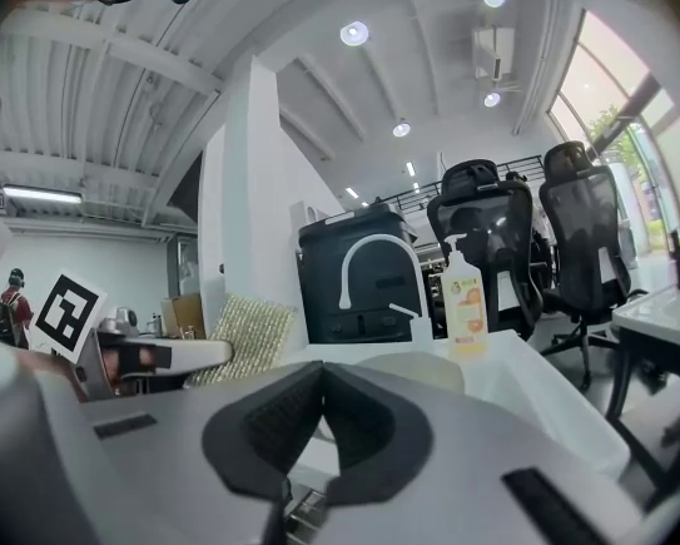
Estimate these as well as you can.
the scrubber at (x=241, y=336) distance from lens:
17.9 cm
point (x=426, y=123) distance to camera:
445.7 cm
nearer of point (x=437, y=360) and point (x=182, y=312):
point (x=437, y=360)
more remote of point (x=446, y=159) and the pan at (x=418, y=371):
point (x=446, y=159)
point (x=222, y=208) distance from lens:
70.0 cm
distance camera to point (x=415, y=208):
547.2 cm
